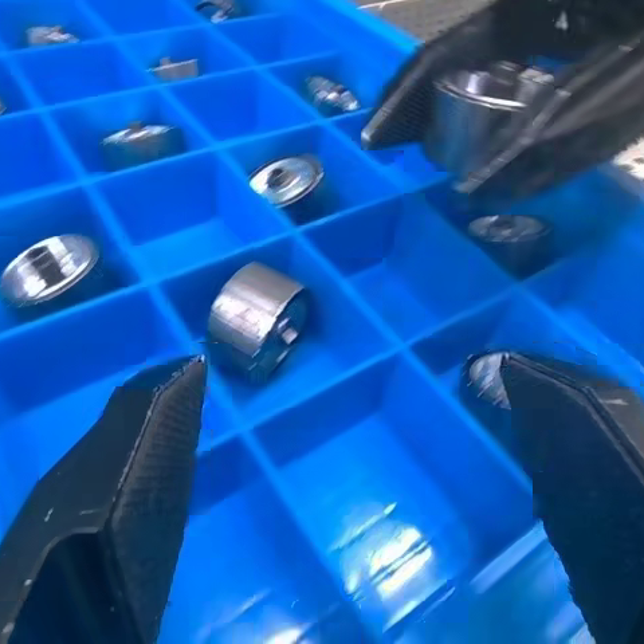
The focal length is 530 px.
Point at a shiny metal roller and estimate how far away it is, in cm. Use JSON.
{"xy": [259, 314], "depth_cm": 16.3}
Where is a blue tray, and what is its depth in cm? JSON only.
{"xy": [364, 515], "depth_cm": 15.5}
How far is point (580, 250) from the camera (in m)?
0.195
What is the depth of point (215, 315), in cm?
16.6
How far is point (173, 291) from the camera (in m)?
0.169
